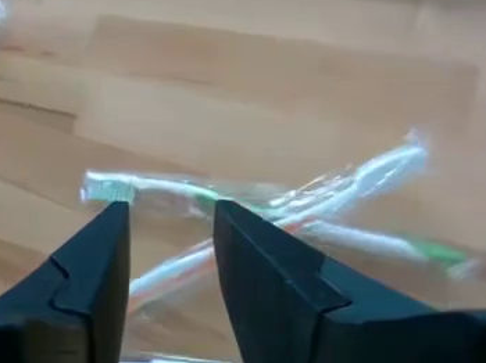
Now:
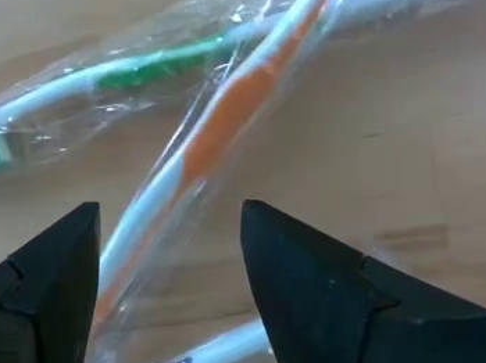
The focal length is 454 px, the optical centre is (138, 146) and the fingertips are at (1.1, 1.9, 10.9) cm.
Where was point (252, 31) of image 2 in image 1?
[276, 213]
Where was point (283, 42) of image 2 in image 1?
[287, 225]
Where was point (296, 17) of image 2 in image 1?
[297, 219]
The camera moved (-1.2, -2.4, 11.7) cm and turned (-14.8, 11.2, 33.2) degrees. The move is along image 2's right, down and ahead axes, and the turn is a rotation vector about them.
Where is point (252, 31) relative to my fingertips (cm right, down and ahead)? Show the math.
Same point in image 1: (276, 213)
Lens distortion: small
With the camera's turn undone = (276, 213) rotated by (14.8, -11.2, -33.2) degrees = (170, 41)
Disparity in x = 170 − 252 = -82 px
Pixels from centre = 170 − 138 = 32 px
Depth = (focal length × move right − pixels from centre × move ahead) / disparity = (454 × (-1.2) − 32 × 11.7) / (-82) = (-544.8 − 374.4) / (-82) = -919.2 / (-82) = 11.2 cm
Right of the camera = (x − centre x) × depth / focal length = (252 − 138) × 11.2 / 454 = 2.8 cm
Down from the camera = (y − centre y) × depth / focal length = (31 − 146) × 11.2 / 454 = -2.8 cm
From the fingertips = (right, down, depth) − fingertips = (2.8, -2.8, 11.2) − (1.1, 1.9, 10.9) = (1.7, -4.7, 0.3) cm
If I closed now, would that point be between the fingertips? no
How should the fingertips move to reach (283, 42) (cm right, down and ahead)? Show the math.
Same point in image 1: (287, 225)
Lens distortion: small
With the camera's turn undone = (287, 225) rotated by (14.8, -11.2, -33.2) degrees = (184, 46)
Disparity in x = 184 − 283 = -99 px
Pixels from centre = 184 − 138 = 46 px
Depth = (focal length × move right − pixels from centre × move ahead) / disparity = (454 × (-1.2) − 46 × 11.7) / (-99) = (-544.8 − 538.2) / (-99) = -1083 / (-99) = 10.9 cm
Right of the camera = (x − centre x) × depth / focal length = (283 − 138) × 10.9 / 454 = 3.5 cm
Down from the camera = (y − centre y) × depth / focal length = (42 − 146) × 10.9 / 454 = -2.5 cm
From the fingertips = (right, down, depth) − fingertips = (3.5, -2.5, 10.9) − (1.1, 1.9, 10.9) = (2.4, -4.4, 0.0) cm
If I closed now, would that point be between the fingertips? no
